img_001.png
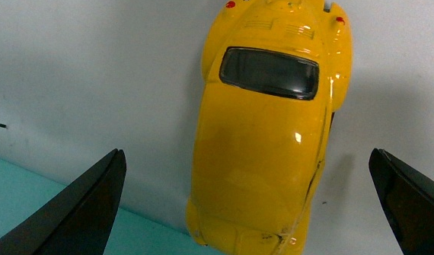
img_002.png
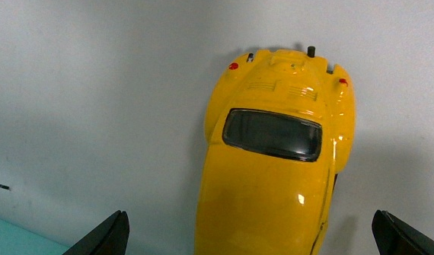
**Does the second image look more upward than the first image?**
yes

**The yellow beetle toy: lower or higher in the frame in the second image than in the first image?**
lower

